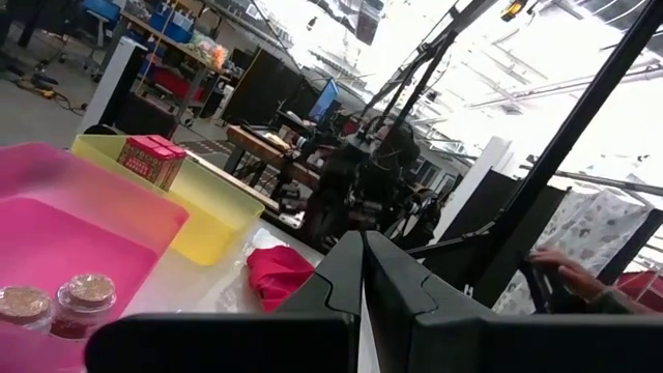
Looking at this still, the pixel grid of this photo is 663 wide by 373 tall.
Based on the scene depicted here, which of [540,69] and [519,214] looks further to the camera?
[540,69]

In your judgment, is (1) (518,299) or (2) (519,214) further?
(1) (518,299)

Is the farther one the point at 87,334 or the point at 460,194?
the point at 460,194

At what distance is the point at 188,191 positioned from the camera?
0.62m

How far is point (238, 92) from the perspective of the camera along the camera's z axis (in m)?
4.58

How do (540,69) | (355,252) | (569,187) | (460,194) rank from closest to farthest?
(355,252) < (569,187) < (540,69) < (460,194)

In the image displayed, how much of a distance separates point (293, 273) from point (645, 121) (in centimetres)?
411.8

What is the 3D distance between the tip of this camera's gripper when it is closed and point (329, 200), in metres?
0.51

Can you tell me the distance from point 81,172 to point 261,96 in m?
4.34

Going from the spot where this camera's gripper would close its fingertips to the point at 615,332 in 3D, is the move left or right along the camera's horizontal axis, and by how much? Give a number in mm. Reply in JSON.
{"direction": "right", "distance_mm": 20}

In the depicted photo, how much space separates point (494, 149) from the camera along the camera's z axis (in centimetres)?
430.6

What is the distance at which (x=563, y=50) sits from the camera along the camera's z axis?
10.089 ft

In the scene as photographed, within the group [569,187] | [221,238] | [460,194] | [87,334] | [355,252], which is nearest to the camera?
[355,252]

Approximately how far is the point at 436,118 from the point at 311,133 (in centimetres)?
344.3

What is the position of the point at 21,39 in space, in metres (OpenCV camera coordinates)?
(-3.004, -1.437, 3.204)

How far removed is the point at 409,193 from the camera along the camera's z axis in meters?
1.80

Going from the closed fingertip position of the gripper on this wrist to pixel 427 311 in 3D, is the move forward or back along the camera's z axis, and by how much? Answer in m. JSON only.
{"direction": "back", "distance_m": 0.051}

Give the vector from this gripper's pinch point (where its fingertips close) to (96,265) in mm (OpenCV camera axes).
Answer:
(-262, 62, 244)

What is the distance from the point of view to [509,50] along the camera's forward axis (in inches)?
140.64

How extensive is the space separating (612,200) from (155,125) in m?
3.84

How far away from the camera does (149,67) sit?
3.64 m

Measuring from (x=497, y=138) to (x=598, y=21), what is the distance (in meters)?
2.04

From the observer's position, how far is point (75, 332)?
0.784 ft

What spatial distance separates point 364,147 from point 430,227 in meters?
1.74

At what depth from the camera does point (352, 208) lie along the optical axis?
611 millimetres

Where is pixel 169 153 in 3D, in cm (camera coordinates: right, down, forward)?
(-26.4, -5.7, 53.8)

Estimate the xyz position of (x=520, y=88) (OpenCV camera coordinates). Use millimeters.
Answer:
(2261, -1220, 4031)
